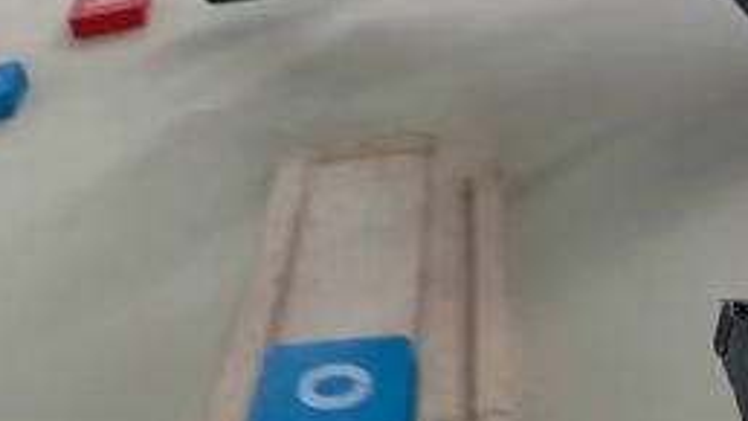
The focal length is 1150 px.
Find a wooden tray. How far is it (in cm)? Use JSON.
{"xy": [387, 227], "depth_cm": 27.4}
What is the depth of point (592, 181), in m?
0.28
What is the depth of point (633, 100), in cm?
31.1
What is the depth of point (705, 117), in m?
0.30
